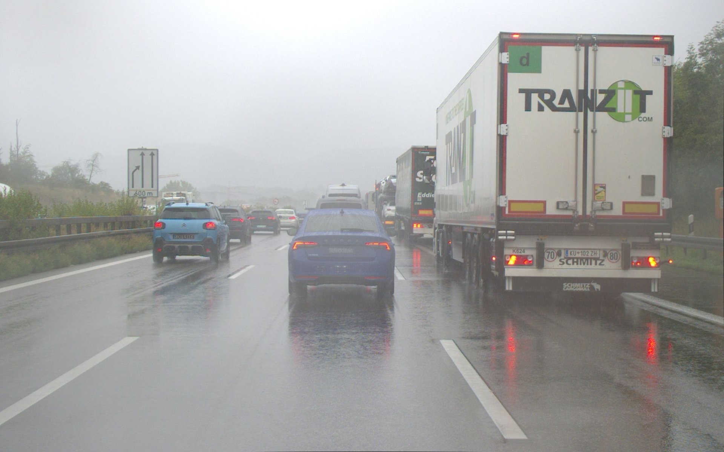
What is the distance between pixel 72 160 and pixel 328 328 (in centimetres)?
3442

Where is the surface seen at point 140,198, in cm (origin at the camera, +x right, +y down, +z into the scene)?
(-901, -95, 5307)

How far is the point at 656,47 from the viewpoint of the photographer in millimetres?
18829

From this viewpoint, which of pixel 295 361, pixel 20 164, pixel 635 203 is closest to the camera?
pixel 635 203

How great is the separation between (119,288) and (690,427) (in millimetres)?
37267

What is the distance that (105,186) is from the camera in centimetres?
5288

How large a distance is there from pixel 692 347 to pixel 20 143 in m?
38.4

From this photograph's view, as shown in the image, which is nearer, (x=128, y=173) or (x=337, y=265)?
(x=337, y=265)

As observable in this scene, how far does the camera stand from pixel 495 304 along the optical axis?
62.6 feet

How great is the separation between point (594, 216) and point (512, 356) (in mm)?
2346

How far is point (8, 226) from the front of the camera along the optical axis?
91.0 feet

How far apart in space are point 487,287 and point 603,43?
3.93 m

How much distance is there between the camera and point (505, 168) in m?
18.9

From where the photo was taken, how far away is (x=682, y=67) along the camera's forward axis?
18.9 m

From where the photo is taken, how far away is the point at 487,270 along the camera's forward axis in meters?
19.0

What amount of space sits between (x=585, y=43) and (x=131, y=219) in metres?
36.6

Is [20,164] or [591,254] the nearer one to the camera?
[591,254]

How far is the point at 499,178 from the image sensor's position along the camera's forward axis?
1889cm

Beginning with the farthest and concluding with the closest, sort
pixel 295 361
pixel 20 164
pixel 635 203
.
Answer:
pixel 20 164, pixel 295 361, pixel 635 203

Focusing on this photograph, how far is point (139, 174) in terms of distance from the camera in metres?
52.9

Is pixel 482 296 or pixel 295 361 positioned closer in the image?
pixel 482 296

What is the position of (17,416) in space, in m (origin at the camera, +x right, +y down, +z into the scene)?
(-2.41, 1.37, 9.09)

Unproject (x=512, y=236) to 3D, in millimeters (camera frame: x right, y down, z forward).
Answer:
(2236, 220, 18864)
